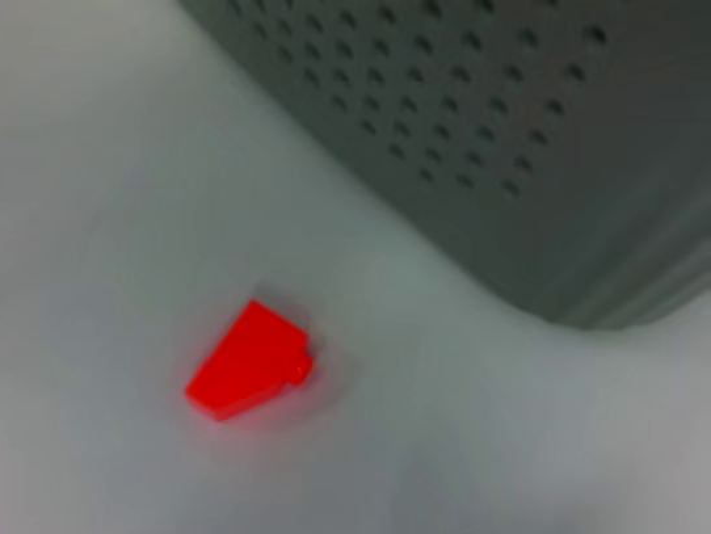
Taking the red wedge block at (249, 361) as the fixed target, in which direction, right or left, must the storage bin at (500, 118) travel within the frame?
(A) left
(B) right
=> A
is the red wedge block at (249, 361) too wide for a gripper opening of 2 inches?
(A) No
(B) Yes
=> A
With the red wedge block at (249, 361) as the reference, is the storage bin at (500, 118) down or up on screen?
(A) down
(B) up
=> B
